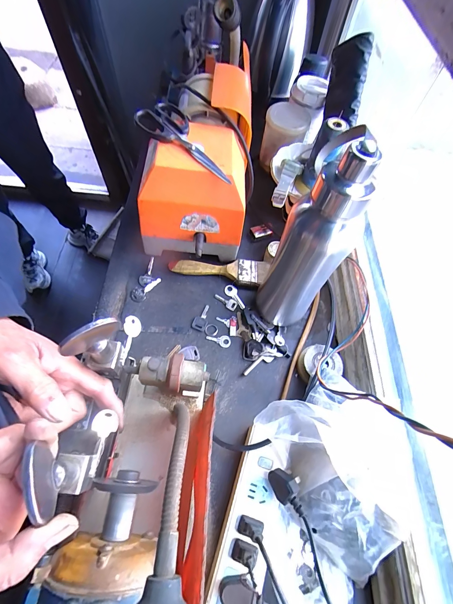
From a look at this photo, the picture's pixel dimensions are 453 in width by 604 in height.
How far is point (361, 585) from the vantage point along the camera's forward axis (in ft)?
1.02

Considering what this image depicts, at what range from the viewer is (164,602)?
0.454 feet

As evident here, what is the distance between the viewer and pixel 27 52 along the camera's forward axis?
5.735 ft

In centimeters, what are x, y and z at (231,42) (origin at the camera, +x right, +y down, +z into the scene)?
(0.9, -51.5, 55.9)

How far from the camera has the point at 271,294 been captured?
0.42 metres

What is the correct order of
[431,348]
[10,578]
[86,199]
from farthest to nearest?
[86,199] → [431,348] → [10,578]

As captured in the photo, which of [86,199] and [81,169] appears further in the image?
[81,169]

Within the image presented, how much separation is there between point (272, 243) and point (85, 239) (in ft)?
3.56

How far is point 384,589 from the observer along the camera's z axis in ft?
0.98

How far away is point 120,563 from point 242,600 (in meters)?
0.16

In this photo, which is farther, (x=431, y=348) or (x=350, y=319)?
(x=431, y=348)

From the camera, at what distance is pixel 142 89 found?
0.83m

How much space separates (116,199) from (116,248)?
1.03 m

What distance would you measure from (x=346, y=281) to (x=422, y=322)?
1.625 feet

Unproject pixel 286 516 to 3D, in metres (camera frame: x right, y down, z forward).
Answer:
(0.071, 0.255, 0.333)

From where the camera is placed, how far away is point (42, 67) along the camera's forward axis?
5.678ft

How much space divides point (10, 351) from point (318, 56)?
812 mm

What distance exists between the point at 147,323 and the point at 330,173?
32.0 cm

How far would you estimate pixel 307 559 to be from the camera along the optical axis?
1.057 feet

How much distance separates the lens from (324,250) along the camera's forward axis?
30.3cm

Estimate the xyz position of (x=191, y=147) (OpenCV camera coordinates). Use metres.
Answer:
(-0.048, -0.212, 0.386)

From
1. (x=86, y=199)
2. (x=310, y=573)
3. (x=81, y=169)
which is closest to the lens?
(x=310, y=573)

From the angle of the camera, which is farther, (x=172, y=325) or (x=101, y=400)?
(x=172, y=325)
